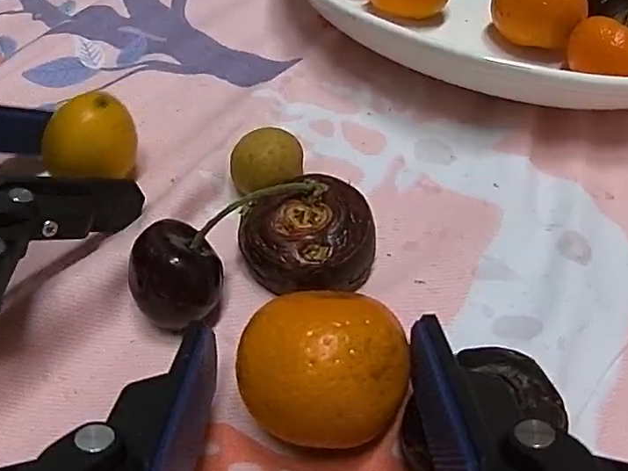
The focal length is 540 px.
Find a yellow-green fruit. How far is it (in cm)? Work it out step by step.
Location: (268, 157)
Opposite edges: (230, 168), (301, 146)
Apparent size = √((301 - 230)² + (168 - 146)²) = 74 px
Actual size ≈ 2.4 cm
Distance = focal length × actual size / apparent size = 540 × 2.4 / 74 = 17.5 cm
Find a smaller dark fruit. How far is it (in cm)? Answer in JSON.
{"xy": [175, 276], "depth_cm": 13.8}
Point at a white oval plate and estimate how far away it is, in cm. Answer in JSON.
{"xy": [458, 50], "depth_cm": 17.9}
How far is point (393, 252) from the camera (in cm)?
16.8
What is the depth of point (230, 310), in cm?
15.4
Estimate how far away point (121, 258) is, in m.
0.166
